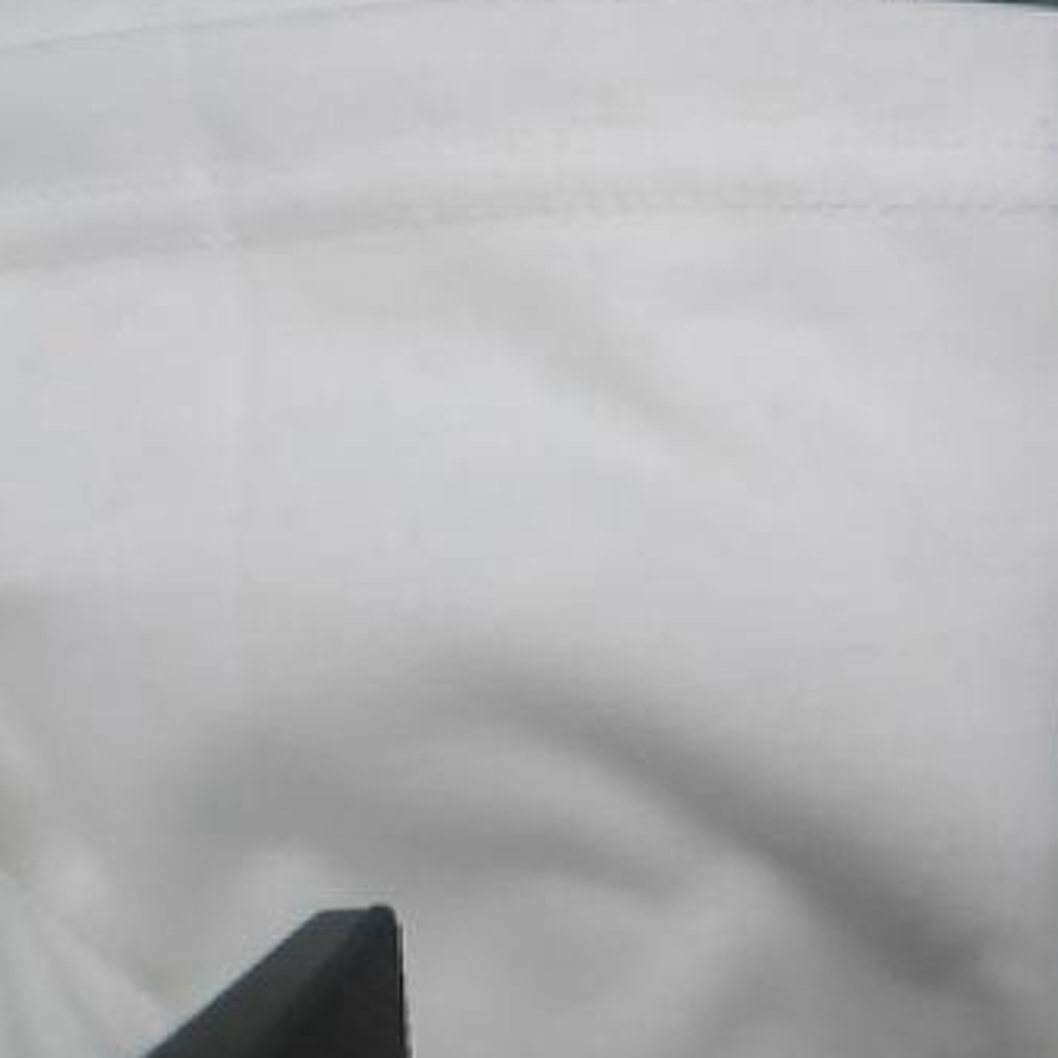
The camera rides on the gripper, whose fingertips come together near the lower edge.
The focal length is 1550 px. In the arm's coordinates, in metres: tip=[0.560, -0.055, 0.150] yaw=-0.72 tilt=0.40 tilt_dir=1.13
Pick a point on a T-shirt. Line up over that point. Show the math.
T-shirt: at (530, 625)
Where the gripper would land: (813, 890)
Gap right in the picture ≈ -0.034 m
Gap up in the picture ≈ 0.031 m
Picture right, in the arm's axes = (cos(yaw), sin(yaw)) = (cos(-0.72), sin(-0.72)) = (0.752, -0.659)
Picture up, in the arm's axes = (-sin(yaw), cos(yaw)) = (0.659, 0.752)
Move = gap right · picture right + gap up · picture up = -0.034 · (0.752, -0.659) + 0.031 · (0.659, 0.752) = (-0.005, 0.046) m
New position = tip + move = (0.560, -0.055) + (-0.005, 0.046) = (0.555, -0.009) m
Length of the move = √((-0.005)² + 0.046²) = 0.046 m
Lined up before the move (within 0.02 m)? 0.046 ≥ 0.02, so no
